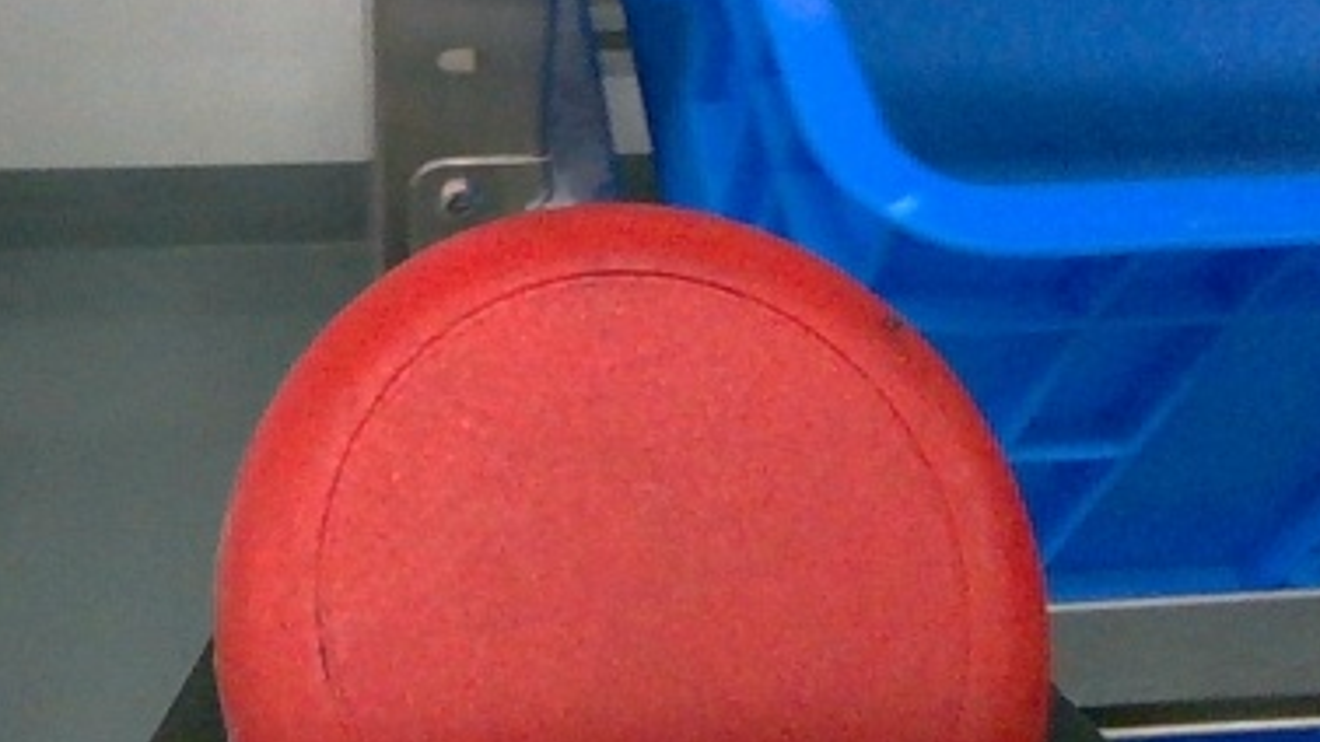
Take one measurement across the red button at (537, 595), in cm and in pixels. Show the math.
Actual size ~ 3.7 cm
Edge pixels: (218, 595), (1045, 595)
Size in pixels = 1045 - 218 = 827 px
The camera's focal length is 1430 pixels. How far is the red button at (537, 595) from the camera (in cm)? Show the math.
Distance = focal length * actual size / size in pixels = 1430 * 3.7 / 827 = 6.4 cm
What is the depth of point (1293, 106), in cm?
48.8
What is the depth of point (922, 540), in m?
0.063
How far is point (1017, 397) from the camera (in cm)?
27.3
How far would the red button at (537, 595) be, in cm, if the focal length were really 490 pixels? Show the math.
Distance = focal length * actual size / size in pixels = 490 * 3.7 / 827 = 2.2 cm
